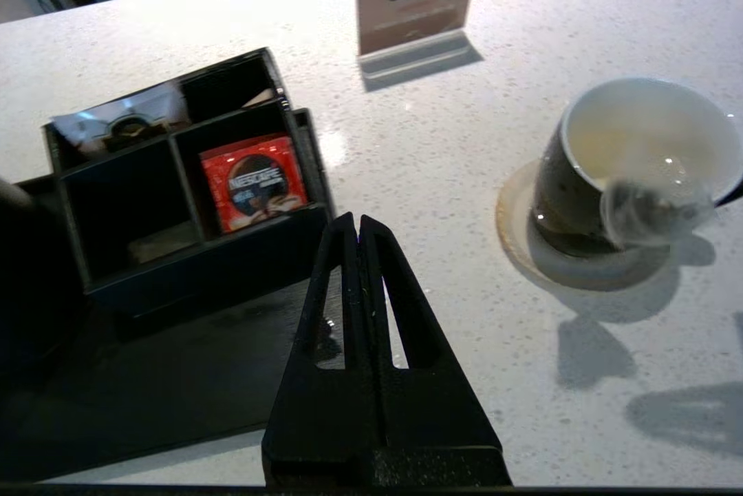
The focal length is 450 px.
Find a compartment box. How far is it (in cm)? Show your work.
Location: (187, 275)
Edges: (157, 83), (231, 306)
Size in pixels = sqrt((231 - 157)^2 + (306 - 83)^2) = 235 px
True size: about 16.5 cm
Depth = focal length * true size / size in pixels = 450 * 16.5 / 235 = 31.6 cm
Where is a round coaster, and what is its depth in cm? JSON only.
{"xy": [514, 231], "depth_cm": 34.0}
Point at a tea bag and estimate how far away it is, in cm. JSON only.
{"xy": [640, 214], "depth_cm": 22.3}
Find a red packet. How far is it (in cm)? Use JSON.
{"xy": [254, 180], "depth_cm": 32.1}
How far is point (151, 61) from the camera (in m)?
0.452
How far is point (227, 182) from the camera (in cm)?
32.2
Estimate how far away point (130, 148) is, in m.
0.301
